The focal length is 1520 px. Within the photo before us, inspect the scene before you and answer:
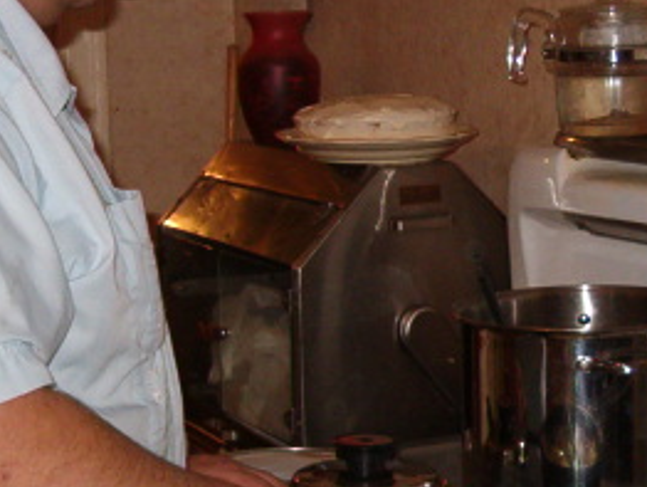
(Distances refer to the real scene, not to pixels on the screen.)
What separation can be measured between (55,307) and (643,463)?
0.63 meters

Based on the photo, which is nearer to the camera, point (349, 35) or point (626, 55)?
point (626, 55)

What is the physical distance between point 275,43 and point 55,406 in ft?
4.91

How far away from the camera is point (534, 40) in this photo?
2.03 meters

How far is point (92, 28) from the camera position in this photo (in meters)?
2.97

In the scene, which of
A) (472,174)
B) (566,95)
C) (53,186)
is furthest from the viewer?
(472,174)

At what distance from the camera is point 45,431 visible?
0.95 meters

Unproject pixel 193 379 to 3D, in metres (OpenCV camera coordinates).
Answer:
(-0.19, 0.20, 2.28)

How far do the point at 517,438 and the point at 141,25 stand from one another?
5.84ft

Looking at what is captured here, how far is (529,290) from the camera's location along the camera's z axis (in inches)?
64.5

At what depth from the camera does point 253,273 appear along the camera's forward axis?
6.67ft

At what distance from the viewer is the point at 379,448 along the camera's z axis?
56.8 inches

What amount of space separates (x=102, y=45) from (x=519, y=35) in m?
1.33

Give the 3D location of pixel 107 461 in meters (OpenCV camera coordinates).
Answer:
(-0.14, 0.14, 0.98)

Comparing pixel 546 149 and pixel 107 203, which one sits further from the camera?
pixel 546 149

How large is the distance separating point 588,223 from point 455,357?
1.10 feet

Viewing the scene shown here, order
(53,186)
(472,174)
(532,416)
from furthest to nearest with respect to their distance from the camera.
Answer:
1. (472,174)
2. (532,416)
3. (53,186)

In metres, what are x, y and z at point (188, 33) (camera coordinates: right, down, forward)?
(-0.27, -0.42, 3.04)

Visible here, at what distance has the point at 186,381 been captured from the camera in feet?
7.57

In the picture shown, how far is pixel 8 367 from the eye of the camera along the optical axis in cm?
93

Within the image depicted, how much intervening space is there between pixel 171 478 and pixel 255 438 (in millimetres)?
1036

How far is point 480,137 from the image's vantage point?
2.16 meters

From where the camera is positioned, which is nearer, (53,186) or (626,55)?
(53,186)
